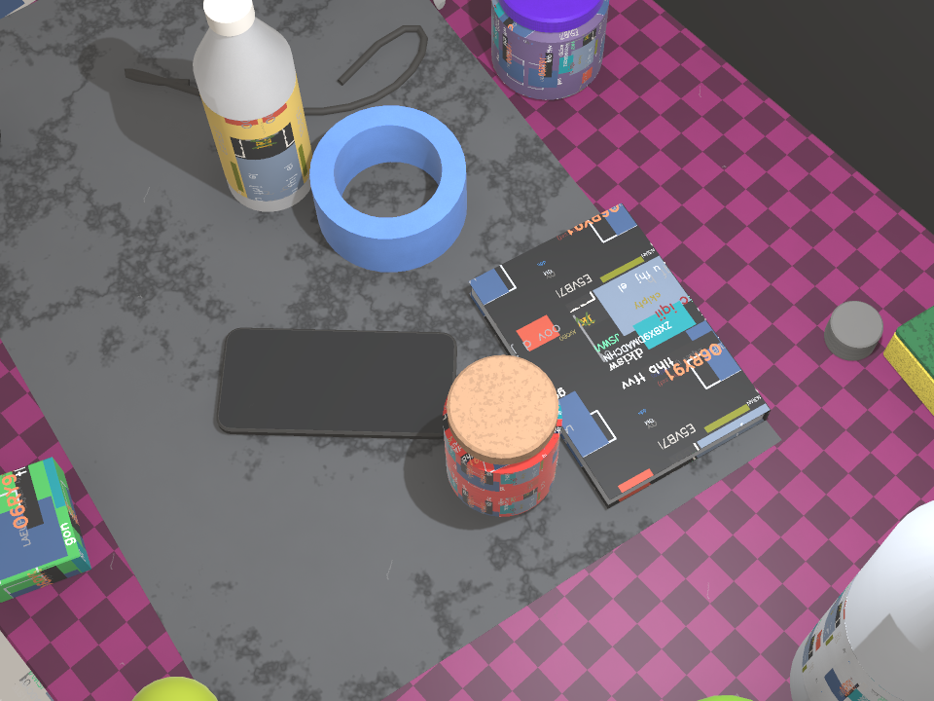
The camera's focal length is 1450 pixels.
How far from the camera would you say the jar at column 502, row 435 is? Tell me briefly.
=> Around 86 centimeters.
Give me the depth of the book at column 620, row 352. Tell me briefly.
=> It's 98 centimeters away.
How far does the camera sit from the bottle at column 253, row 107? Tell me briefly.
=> About 94 centimeters.
